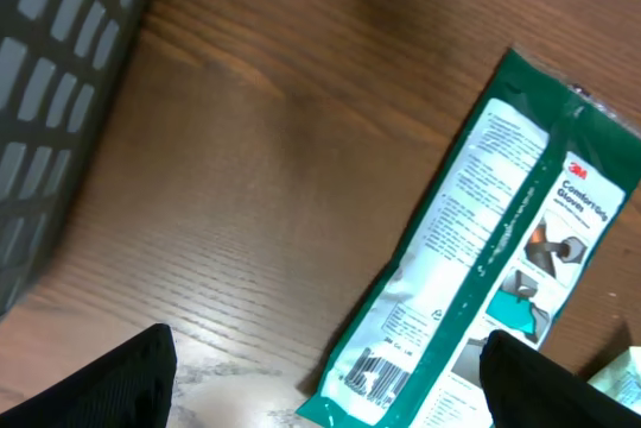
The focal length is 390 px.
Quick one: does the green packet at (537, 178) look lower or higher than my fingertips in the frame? higher
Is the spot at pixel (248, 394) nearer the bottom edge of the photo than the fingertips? yes
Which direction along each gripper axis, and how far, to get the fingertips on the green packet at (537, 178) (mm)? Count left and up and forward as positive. [-148, -26, 187]
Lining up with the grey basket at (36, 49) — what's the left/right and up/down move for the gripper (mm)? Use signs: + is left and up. [125, 64]
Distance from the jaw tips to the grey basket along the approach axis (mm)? 106
